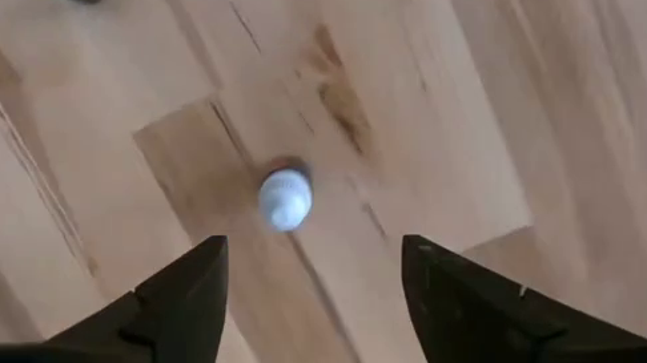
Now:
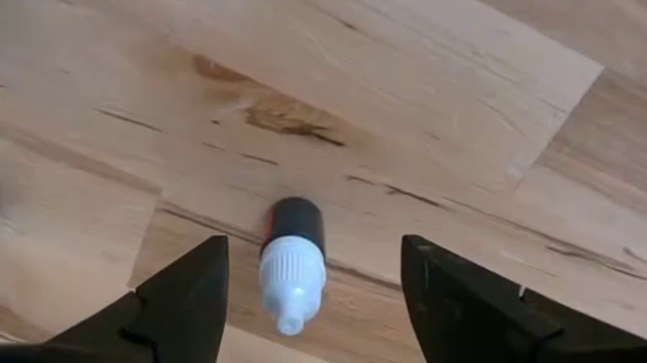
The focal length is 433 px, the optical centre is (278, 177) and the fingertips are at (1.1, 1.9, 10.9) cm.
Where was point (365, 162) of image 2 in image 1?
[364, 174]
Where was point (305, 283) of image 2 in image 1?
[298, 207]
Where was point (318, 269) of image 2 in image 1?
[306, 208]
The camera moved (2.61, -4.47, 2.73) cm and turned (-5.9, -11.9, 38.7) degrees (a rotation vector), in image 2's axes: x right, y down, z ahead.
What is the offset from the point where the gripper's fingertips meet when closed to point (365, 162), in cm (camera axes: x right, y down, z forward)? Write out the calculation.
Match in image 1: (364, 174)
Lens distortion: small
Without the rotation = (364, 174) rotated by (5.9, 11.9, -38.7) degrees = (420, 43)
Disparity in y = 43 - 162 = -119 px
Pixels from centre = 43 - 177 = -134 px
Depth = (focal length × move down - pixels from centre × move ahead) / disparity = (433 × (-4.47) - (-134) × 2.73) / (-119) = (-1935.51 - (-365.82)) / (-119) = -1569.69 / (-119) = 13.2 cm
Right of the camera = (x - centre x) × depth / focal length = (365 - 278) × 13.2 / 433 = 2.7 cm
Down from the camera = (y - centre y) × depth / focal length = (162 - 177) × 13.2 / 433 = -0.5 cm
From the fingertips = (right, down, depth) - fingertips = (2.7, -0.5, 13.2) - (1.1, 1.9, 10.9) = (1.6, -2.4, 2.3) cm
If I closed now, would that point be between the fingertips? no
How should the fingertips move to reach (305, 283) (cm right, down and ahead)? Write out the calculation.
Match in image 1: (298, 207)
Lens distortion: small
Without the rotation = (298, 207) rotated by (5.9, 11.9, -38.7) degrees = (384, 116)
Disparity in y = 116 - 283 = -167 px
Pixels from centre = 116 - 177 = -61 px
Depth = (focal length × move down - pixels from centre × move ahead) / disparity = (433 × (-4.47) - (-61) × 2.73) / (-167) = (-1935.51 - (-166.53)) / (-167) = -1768.98 / (-167) = 10.6 cm
Right of the camera = (x - centre x) × depth / focal length = (305 - 278) × 10.6 / 433 = 0.7 cm
Down from the camera = (y - centre y) × depth / focal length = (283 - 177) × 10.6 / 433 = 2.6 cm
From the fingertips = (right, down, depth) - fingertips = (0.7, 2.6, 10.6) - (1.1, 1.9, 10.9) = (-0.4, 0.7, -0.3) cm
If I closed now, would that point be between the fingertips? yes
